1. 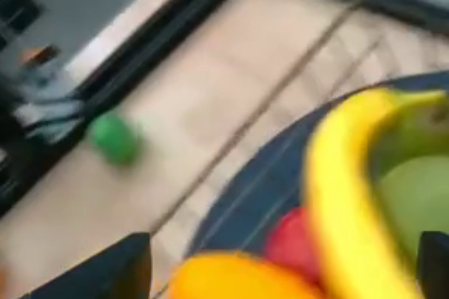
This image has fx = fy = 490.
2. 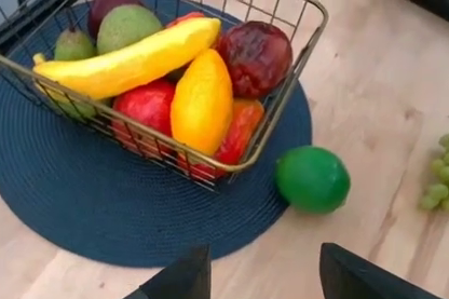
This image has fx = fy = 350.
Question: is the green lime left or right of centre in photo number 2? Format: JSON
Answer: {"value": "right"}

